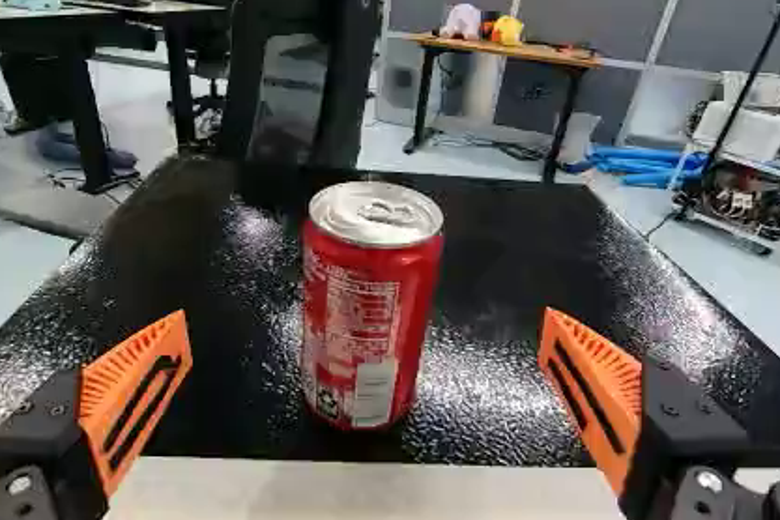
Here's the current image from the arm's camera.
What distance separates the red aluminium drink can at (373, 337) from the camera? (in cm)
18.7 cm
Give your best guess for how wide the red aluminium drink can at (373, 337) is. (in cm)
5.5 cm
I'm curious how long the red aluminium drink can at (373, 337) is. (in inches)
4.6 in
